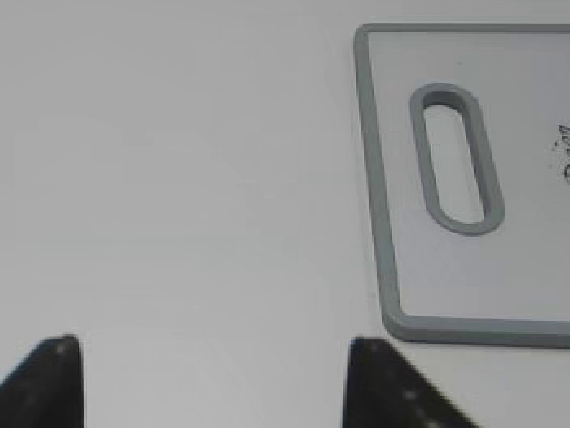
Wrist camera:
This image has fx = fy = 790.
Forward distance along the approach axis, fingertips to the board @ column 535, row 325? Roughly is fine. -> 22 cm
How much lateral travel brings the tool tip in line with the board @ column 535, row 325? Roughly is fine. -> Right 15 cm
